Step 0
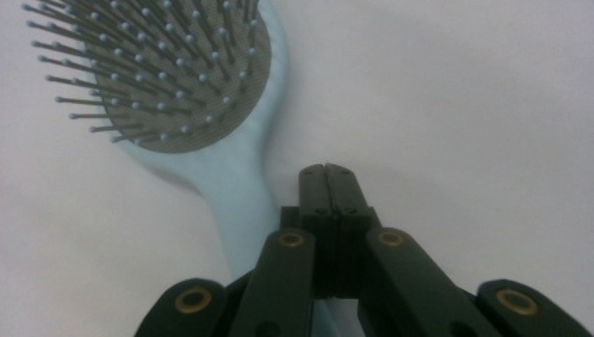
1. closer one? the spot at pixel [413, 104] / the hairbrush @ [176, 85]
The hairbrush @ [176, 85] is closer.
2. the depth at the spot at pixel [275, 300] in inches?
It's roughly 2.1 in from the lens.
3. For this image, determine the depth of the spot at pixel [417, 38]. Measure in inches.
Looks like 4.5 in.
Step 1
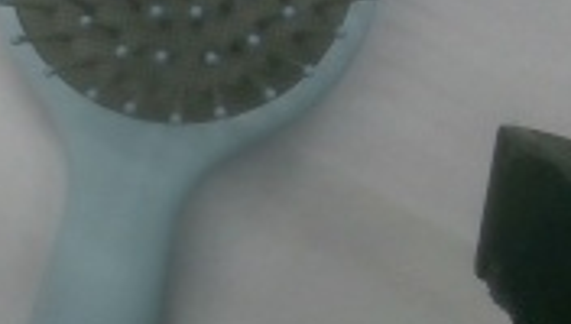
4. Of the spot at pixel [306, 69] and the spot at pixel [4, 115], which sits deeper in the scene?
That would be the spot at pixel [4, 115].
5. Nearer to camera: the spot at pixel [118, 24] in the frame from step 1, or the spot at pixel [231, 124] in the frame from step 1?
The spot at pixel [118, 24] in the frame from step 1 is closest.
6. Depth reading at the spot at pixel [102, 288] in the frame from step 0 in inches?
Depth: 4.7 in.
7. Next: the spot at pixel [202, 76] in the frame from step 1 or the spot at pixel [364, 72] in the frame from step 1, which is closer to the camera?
It looks like the spot at pixel [202, 76] in the frame from step 1 is nearer.
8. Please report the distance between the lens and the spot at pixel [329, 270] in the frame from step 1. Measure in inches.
5.6 in or so.
